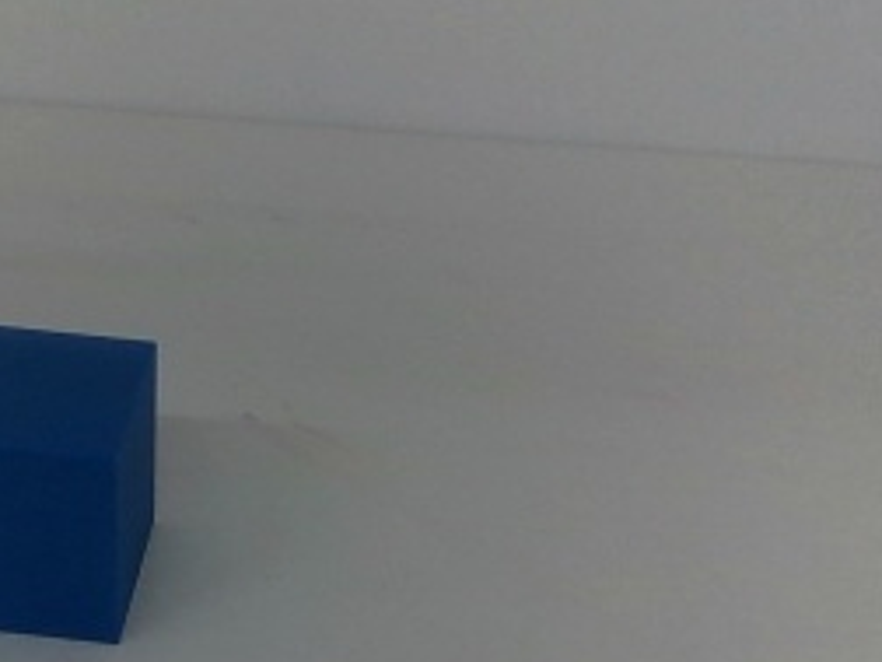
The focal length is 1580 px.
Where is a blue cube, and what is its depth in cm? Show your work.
Pixel: (22, 481)
Opposite edges: (0, 632), (31, 329)
Apparent size = √((31 − 0)² + (632 − 329)²) = 305 px
Actual size ≈ 7.2 cm
Distance = focal length × actual size / apparent size = 1580 × 7.2 / 305 = 37.3 cm
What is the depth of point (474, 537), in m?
0.412
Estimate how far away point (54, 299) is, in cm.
50.0
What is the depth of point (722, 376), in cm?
48.9
